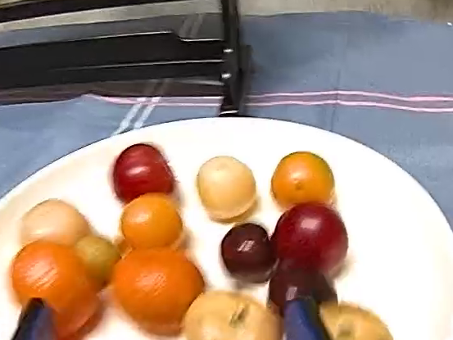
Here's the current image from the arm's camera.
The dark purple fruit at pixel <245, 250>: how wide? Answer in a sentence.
The dark purple fruit at pixel <245, 250> measures 2.6 centimeters across.
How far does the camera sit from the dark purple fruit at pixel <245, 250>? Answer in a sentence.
The depth of the dark purple fruit at pixel <245, 250> is 24.1 centimeters.
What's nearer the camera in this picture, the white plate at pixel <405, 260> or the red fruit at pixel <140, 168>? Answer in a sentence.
Between the red fruit at pixel <140, 168> and the white plate at pixel <405, 260>, the nearer to the camera turns out to be the white plate.
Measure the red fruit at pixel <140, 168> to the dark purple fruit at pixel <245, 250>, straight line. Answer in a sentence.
The vector from the red fruit at pixel <140, 168> to the dark purple fruit at pixel <245, 250> has a length of 8.5 centimeters.
